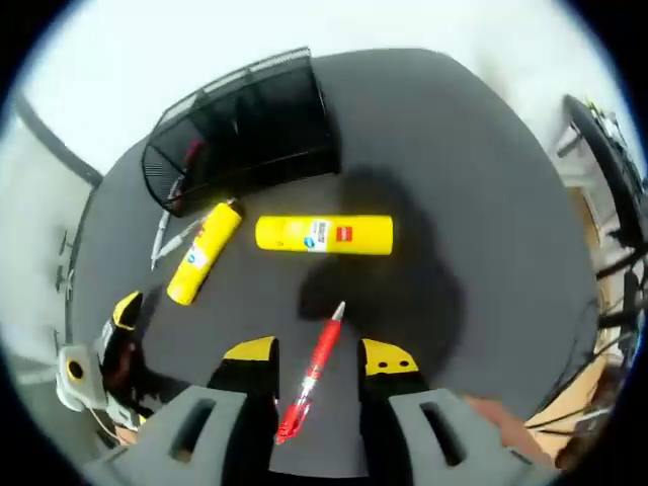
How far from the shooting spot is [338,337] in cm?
15.7

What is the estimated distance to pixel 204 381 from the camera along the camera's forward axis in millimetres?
161

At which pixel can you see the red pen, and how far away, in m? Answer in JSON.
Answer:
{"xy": [311, 383], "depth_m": 0.142}

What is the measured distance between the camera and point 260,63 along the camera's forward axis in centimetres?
18.0

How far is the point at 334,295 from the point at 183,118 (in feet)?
0.819

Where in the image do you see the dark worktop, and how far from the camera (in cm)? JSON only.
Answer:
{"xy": [476, 203], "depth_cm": 16.9}

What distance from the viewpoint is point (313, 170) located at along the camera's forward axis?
0.686 feet

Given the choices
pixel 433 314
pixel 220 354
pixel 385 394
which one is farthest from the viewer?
pixel 220 354

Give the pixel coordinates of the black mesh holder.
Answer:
[243,127]

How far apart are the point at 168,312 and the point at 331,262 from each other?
0.203 m

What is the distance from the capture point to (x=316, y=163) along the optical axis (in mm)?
198

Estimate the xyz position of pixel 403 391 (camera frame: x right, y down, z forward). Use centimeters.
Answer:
(3.0, 5.6, 6.1)

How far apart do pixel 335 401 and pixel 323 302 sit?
0.087 metres

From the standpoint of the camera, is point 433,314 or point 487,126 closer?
point 433,314

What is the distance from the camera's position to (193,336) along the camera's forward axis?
0.181m

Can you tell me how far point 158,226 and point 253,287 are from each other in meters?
0.203

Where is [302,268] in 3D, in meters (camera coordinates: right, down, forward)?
(-0.017, 0.024, 0.184)

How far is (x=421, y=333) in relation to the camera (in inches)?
5.66

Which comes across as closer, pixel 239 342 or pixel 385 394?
pixel 385 394

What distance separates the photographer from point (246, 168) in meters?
0.193

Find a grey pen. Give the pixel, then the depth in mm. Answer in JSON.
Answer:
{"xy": [183, 236], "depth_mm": 223}
